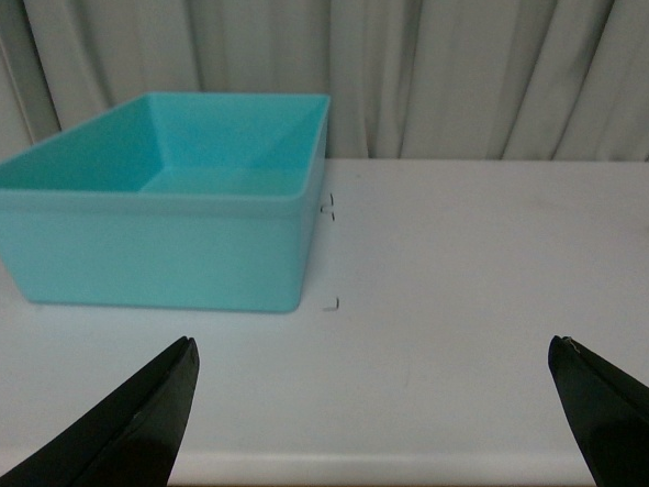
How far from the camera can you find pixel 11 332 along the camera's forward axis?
340 millimetres

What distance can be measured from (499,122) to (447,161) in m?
0.083

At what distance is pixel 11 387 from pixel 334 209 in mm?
355

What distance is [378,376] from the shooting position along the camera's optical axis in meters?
0.297

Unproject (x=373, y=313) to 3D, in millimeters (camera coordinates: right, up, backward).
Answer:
(40, -57, -353)

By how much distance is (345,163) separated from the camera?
64.6 centimetres

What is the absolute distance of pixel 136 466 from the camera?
74 millimetres

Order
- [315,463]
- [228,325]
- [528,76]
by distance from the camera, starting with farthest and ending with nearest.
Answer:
[528,76] → [228,325] → [315,463]

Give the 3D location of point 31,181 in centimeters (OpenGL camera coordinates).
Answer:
(-23.9, 5.0, -35.7)

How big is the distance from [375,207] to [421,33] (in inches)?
8.37

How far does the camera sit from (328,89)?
554mm

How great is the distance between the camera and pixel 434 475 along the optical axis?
24.4 centimetres

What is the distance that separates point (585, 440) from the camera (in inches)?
3.41

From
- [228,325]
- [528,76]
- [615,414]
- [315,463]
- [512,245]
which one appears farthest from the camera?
[528,76]

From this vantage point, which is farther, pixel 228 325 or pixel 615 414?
pixel 228 325

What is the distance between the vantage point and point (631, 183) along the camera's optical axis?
23.63 inches

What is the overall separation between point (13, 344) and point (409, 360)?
0.972 ft

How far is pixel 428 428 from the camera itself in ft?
0.861

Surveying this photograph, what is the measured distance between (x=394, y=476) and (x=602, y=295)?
26.7cm

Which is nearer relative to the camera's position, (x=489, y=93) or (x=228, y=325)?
(x=228, y=325)

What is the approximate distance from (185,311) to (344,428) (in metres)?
0.164

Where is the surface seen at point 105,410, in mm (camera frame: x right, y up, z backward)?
(-37, -28, -73)

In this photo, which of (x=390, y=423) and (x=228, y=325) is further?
(x=228, y=325)
